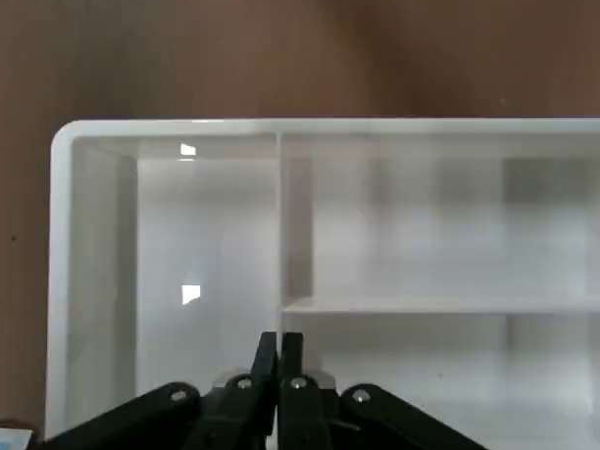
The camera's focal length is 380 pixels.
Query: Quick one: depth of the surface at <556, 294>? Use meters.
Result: 0.178 meters
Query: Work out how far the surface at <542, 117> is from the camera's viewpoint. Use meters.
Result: 0.358 meters
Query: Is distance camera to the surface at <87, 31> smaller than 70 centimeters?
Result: yes
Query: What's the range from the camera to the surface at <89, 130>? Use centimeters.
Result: 15.4 centimeters
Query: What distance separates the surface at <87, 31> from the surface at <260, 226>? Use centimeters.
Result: 26.2 centimeters
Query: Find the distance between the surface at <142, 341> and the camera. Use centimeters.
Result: 17.8 centimeters
